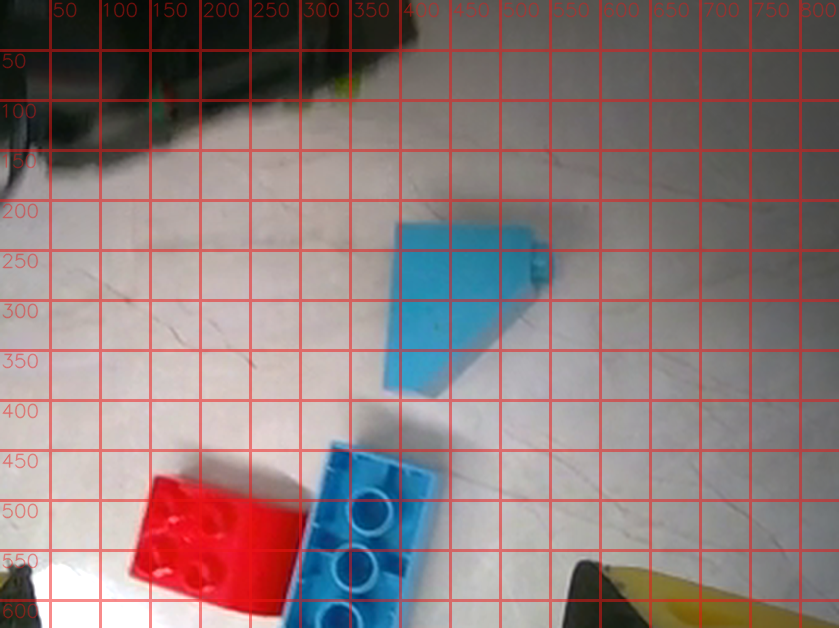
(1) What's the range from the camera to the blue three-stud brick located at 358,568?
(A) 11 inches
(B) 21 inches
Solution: (A)
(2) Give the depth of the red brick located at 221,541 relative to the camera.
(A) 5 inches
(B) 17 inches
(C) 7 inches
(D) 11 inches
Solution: (D)
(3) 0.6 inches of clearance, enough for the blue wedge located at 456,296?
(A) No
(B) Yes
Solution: (A)
